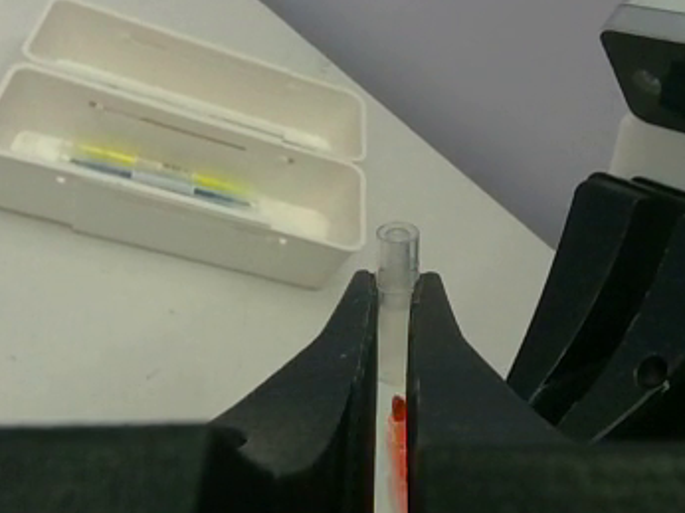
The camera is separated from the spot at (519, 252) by 0.739 metres.
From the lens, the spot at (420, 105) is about 0.844 metres away.
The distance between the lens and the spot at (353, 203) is 0.628 metres.
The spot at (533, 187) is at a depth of 0.797 metres.
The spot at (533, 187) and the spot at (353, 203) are 0.257 metres apart.
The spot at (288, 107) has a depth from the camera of 0.709 metres.
